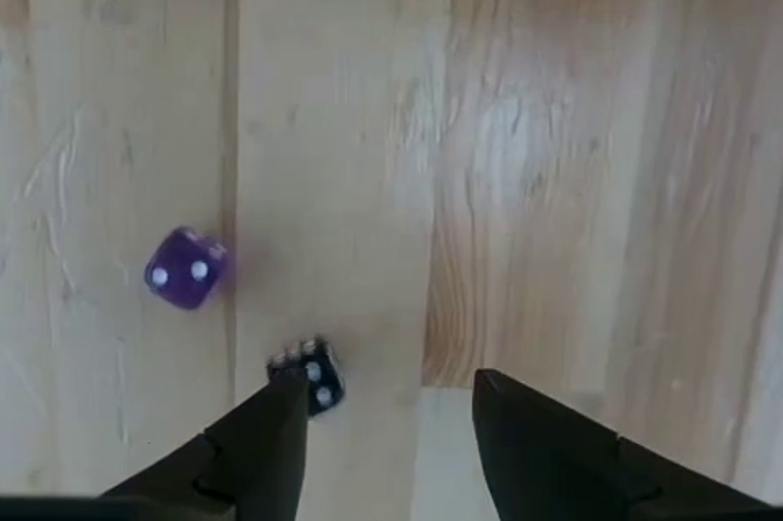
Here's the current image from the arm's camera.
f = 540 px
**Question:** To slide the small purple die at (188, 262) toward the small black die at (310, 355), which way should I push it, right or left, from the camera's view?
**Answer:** Right

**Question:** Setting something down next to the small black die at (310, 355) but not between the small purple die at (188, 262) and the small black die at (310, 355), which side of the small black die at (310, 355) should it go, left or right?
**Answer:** Right

